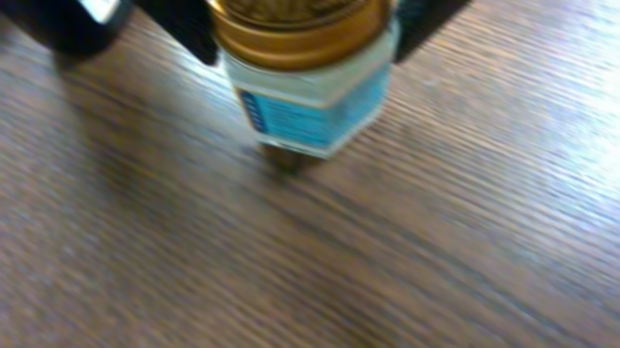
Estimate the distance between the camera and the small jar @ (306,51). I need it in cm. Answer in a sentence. The small jar @ (306,51) appears at a camera distance of 6.6 centimeters.
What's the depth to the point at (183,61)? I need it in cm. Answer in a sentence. From the lens, the point at (183,61) is about 12.5 centimeters away.
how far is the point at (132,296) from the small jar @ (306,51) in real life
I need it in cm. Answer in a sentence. Measured in 3D, the distance from the small jar @ (306,51) to the point at (132,296) is 8.1 centimeters.
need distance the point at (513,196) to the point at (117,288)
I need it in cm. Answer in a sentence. The straight-line distance between the point at (513,196) and the point at (117,288) is 11.5 centimeters.
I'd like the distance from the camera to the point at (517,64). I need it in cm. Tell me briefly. The depth of the point at (517,64) is 11.9 centimeters.
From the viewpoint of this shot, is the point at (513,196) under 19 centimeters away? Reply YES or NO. YES
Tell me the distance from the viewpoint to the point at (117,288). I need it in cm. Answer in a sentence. The point at (117,288) lies at roughly 9.9 centimeters from the camera.
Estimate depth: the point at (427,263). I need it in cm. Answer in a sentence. The camera is separated from the point at (427,263) by 9.8 centimeters.
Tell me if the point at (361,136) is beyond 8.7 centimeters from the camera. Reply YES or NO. YES
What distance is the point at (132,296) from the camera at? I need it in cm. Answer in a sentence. Seen from the camera, the point at (132,296) lies at a depth of 9.8 centimeters.
